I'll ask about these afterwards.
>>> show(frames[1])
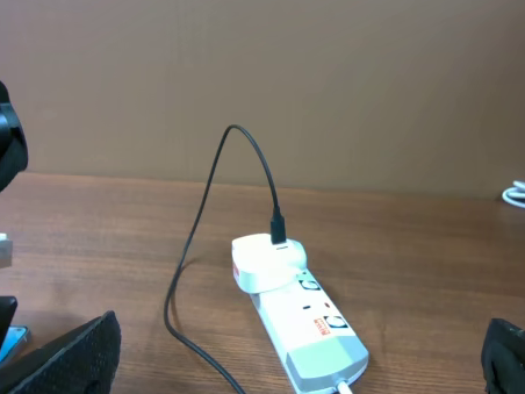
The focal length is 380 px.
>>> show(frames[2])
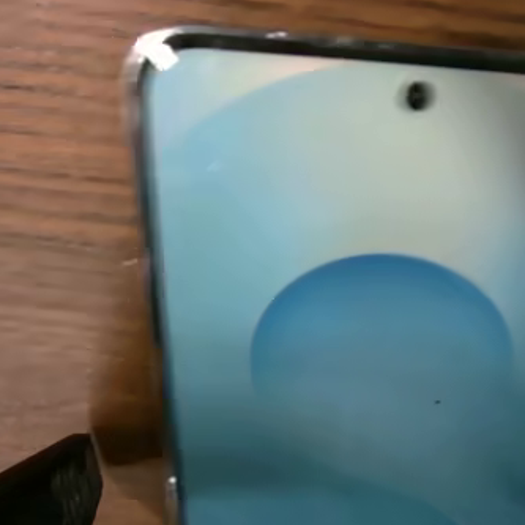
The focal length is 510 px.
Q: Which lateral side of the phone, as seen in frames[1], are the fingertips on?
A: Right.
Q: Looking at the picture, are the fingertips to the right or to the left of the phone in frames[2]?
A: Left.
